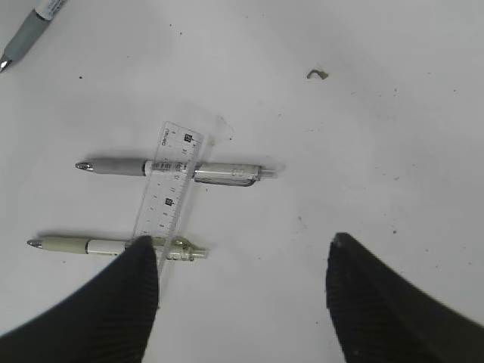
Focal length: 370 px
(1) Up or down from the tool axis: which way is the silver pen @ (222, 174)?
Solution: Move the gripper down.
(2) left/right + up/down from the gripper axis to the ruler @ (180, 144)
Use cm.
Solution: Shift 4.0 cm to the left and 2.3 cm down.
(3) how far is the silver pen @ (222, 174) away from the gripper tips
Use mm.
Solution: Distance is 141 mm.
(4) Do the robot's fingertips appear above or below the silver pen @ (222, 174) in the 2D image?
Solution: The robot's fingertips appear below the silver pen @ (222, 174) in the 2D image.
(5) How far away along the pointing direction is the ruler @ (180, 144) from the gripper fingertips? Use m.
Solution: Roughly 0.152 m ahead of the tips.
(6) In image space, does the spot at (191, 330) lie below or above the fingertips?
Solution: The spot at (191, 330) appears below the fingertips in the photo.
